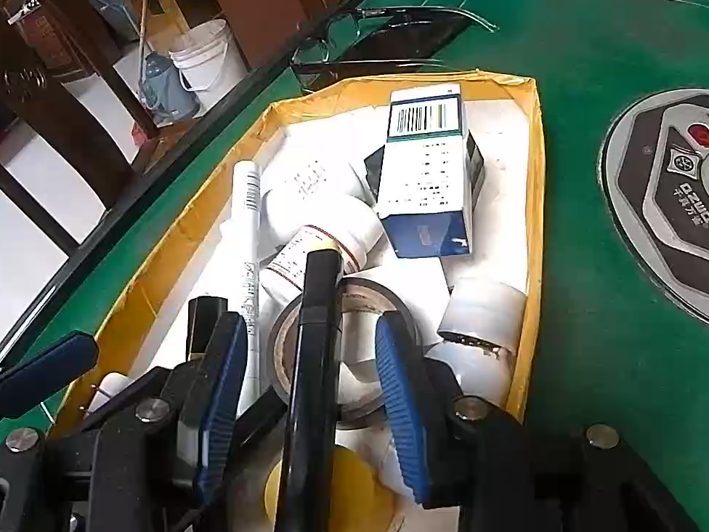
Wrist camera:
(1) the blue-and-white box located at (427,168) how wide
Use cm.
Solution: 4 centimetres
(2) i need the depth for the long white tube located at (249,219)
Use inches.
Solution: 9 inches
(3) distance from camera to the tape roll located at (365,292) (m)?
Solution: 0.17 metres
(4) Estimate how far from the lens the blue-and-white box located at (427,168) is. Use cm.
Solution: 18 centimetres
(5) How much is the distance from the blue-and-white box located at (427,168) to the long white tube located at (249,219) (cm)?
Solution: 9 centimetres
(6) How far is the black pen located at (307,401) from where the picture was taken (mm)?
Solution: 134 millimetres
